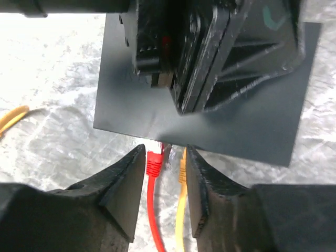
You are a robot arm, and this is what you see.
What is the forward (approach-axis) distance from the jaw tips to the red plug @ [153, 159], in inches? 0.3 in
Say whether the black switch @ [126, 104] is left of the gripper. yes
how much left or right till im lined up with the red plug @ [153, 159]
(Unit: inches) left 0.4 in
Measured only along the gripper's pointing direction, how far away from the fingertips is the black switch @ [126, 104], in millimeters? 40 mm
